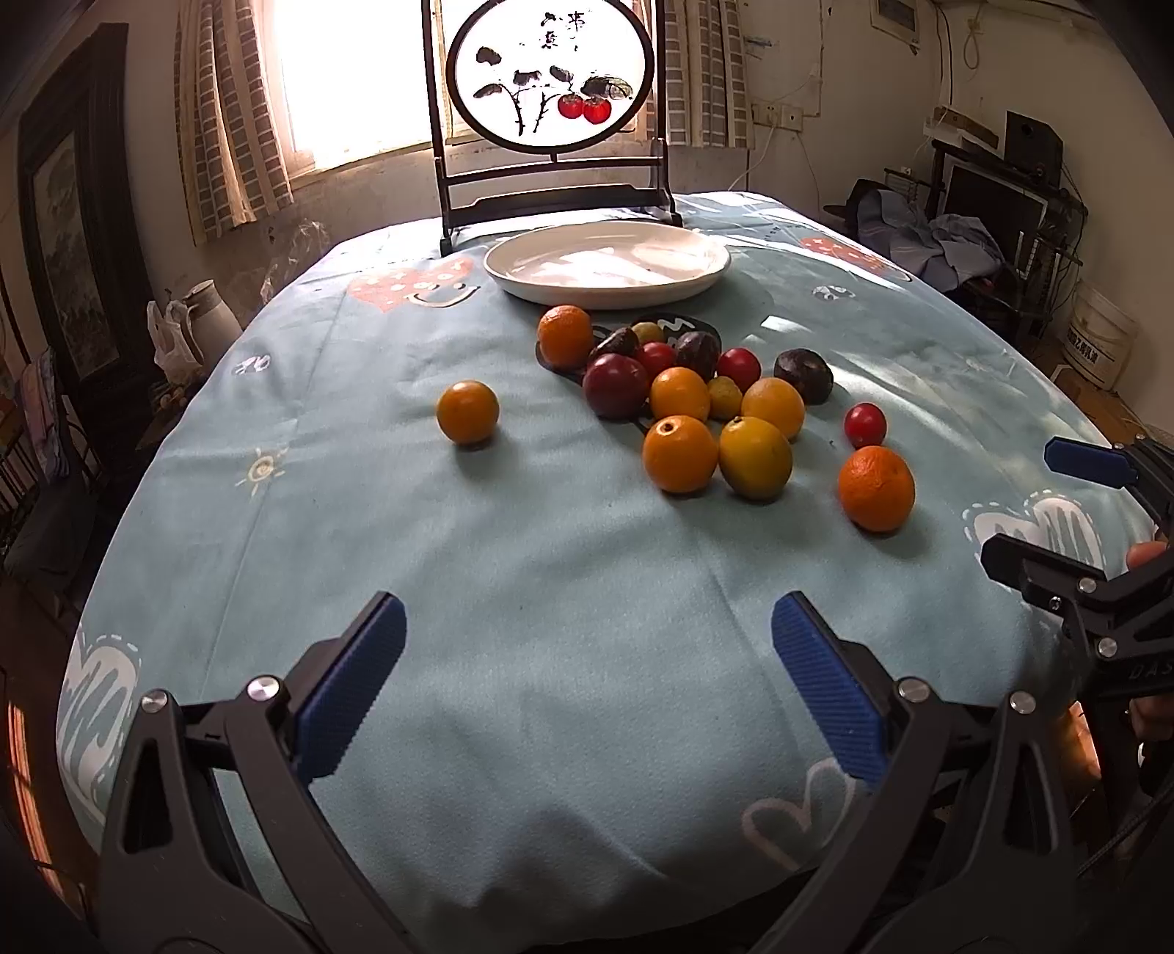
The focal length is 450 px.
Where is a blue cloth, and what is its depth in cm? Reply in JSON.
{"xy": [588, 746], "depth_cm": 13.2}
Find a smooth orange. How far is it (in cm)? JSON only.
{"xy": [878, 492], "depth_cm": 18.4}
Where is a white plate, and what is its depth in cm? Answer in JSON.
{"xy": [629, 263], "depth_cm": 47.0}
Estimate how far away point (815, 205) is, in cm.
120.6
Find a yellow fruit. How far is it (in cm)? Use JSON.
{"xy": [752, 448], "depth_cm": 20.6}
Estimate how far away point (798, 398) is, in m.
0.242
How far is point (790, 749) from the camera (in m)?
0.121
